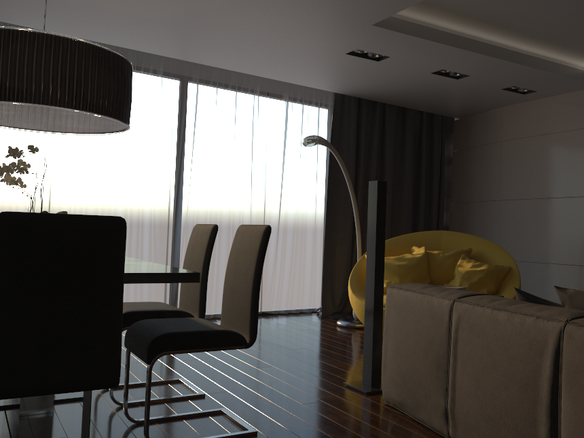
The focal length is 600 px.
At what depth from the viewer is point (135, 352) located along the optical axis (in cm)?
273

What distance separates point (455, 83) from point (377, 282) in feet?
10.2

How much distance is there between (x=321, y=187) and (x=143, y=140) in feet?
7.12

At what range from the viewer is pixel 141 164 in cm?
590

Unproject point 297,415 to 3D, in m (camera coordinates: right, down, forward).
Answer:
(0.03, 1.00, 3.09)

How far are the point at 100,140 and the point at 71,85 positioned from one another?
3222mm

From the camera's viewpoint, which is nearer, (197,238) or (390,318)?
(390,318)

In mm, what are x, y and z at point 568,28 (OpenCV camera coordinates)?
(2276, -1565, 4716)

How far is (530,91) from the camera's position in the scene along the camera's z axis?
20.2 ft

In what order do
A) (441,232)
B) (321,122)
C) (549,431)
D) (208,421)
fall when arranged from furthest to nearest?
(321,122) > (441,232) > (208,421) > (549,431)

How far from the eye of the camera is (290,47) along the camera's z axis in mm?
5068

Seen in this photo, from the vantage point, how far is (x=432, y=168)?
24.9 ft

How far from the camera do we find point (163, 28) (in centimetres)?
477

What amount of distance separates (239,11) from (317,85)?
7.03ft

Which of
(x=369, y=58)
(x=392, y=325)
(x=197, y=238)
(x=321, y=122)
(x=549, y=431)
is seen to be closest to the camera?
(x=549, y=431)

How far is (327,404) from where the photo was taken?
329cm

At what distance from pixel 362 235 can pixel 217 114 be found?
2.19m

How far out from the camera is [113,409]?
3.15 meters

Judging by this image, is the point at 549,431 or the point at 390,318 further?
the point at 390,318

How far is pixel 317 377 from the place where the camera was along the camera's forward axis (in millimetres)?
3903

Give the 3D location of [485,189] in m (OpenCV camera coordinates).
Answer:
(2.35, -0.36, 7.09)

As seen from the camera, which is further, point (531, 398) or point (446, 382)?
point (446, 382)

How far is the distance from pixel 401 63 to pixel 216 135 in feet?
7.02
